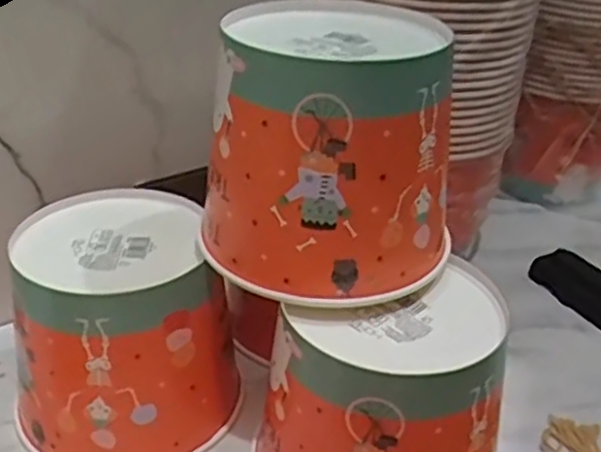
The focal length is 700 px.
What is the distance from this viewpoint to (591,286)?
0.626 metres

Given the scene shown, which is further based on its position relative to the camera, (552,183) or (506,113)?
(552,183)

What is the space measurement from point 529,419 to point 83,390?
0.312m

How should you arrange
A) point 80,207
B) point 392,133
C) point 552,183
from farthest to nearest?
point 552,183 → point 80,207 → point 392,133

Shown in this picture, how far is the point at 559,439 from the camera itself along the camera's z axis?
489 millimetres

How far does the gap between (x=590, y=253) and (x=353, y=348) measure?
1.415 ft

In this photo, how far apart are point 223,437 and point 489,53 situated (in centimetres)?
35.4

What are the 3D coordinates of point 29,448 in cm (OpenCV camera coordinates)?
(-18.1, 14.9, 46.3)

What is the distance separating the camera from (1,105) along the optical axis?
505mm

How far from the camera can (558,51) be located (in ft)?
2.322

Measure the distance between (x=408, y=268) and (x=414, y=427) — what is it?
89 millimetres

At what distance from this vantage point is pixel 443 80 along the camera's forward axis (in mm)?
373

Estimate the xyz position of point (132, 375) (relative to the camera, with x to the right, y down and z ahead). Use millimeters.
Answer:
(-102, 91, 421)

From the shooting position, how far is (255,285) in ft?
1.315

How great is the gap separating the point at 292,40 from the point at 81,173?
255mm

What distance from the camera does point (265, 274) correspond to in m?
0.397

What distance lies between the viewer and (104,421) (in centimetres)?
43.0

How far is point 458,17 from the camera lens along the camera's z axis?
1.738 feet

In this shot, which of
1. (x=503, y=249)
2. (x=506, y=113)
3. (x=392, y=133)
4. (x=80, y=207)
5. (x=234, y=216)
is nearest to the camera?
(x=392, y=133)

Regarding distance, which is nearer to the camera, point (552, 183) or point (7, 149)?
point (7, 149)

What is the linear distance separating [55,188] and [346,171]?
29.9 cm

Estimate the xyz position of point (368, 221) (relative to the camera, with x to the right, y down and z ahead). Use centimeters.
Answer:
(3.7, -0.2, 37.7)

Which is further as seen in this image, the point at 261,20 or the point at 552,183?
the point at 552,183
